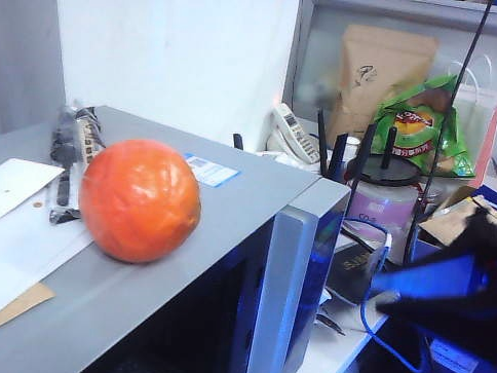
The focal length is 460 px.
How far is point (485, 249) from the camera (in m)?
0.323
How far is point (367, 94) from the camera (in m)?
1.002
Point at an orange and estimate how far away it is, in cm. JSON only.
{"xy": [141, 208], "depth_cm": 26.5}
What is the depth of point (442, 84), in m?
0.880
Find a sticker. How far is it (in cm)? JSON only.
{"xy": [465, 369], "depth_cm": 73.9}
